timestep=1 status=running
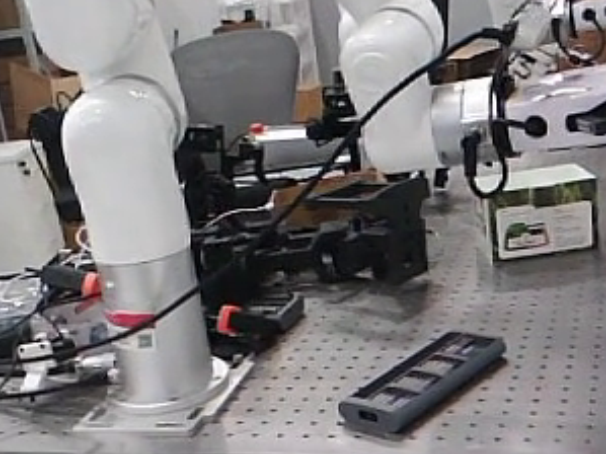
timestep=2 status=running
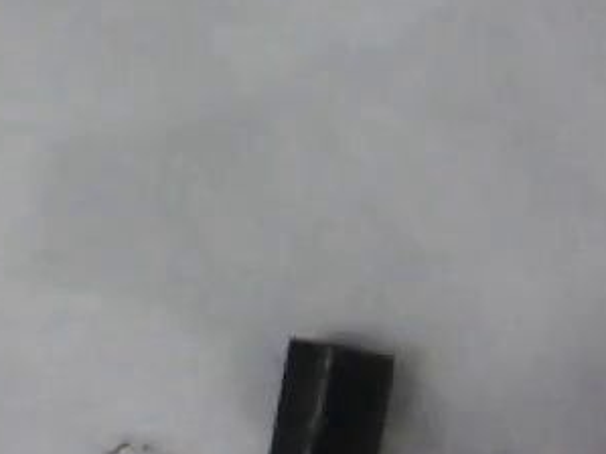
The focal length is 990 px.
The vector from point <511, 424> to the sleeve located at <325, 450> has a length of 3 centimetres.
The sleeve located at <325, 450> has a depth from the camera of 16 centimetres.
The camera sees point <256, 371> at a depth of 17 centimetres.
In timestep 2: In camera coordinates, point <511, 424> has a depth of 17 centimetres.
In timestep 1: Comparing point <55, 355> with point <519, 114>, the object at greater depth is point <55, 355>.
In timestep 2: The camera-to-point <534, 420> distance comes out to 17 centimetres.
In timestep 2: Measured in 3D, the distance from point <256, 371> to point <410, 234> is 4 centimetres.
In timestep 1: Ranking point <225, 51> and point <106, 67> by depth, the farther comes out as point <225, 51>.
